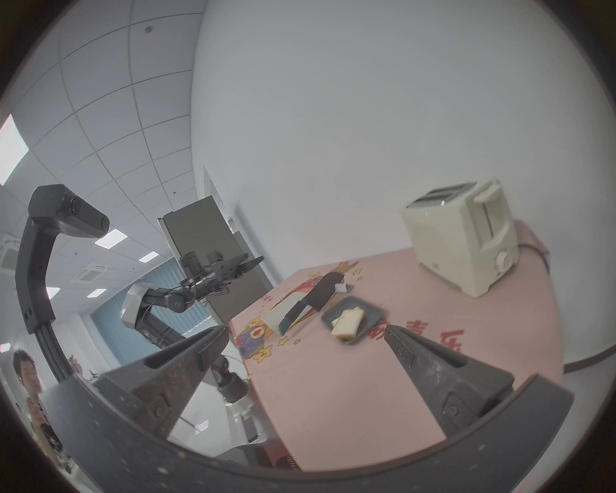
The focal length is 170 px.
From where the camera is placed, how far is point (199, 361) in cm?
6.6

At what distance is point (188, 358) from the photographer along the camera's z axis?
58mm
